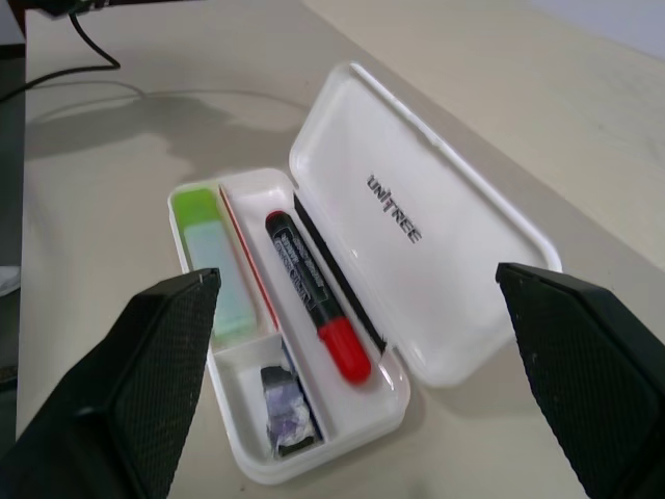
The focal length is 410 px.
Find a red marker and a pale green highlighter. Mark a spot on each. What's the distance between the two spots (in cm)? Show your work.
Red marker: at (336, 332), depth: about 22.3 cm
Pale green highlighter: at (202, 224), depth: about 27.4 cm
Offset across the image: about 10.8 cm
Depth offset = 27.4 - 22.3 = 5.1 cm
Distance = sqrt(offset across the image^2 + depth offset^2) = sqrt(10.8^2 + 5.1^2) = 11.9 cm
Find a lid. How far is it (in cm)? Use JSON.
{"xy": [417, 231], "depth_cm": 22.7}
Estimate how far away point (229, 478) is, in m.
0.182
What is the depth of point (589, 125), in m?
0.442
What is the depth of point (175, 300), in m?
0.076
